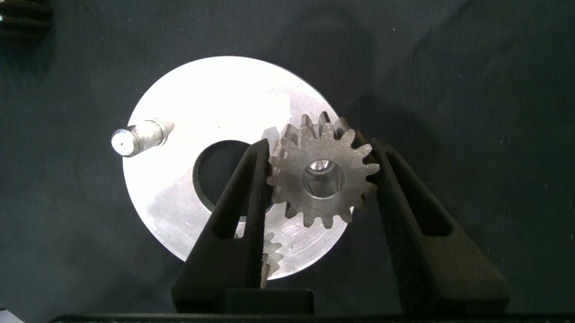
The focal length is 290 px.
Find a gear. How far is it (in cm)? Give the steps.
Pixel: (306, 185)
Opposite edges: (292, 216), (348, 126)
Apparent size = √((348 - 292)² + (216 - 126)²) = 106 px
Actual size ≈ 3.9 cm
Depth = focal length · actual size / apparent size = 290 · 3.9 / 106 = 10.7 cm
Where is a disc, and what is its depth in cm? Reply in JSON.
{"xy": [228, 98], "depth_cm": 15.1}
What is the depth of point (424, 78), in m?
0.144
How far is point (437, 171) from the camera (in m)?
0.158
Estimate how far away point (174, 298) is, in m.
0.064
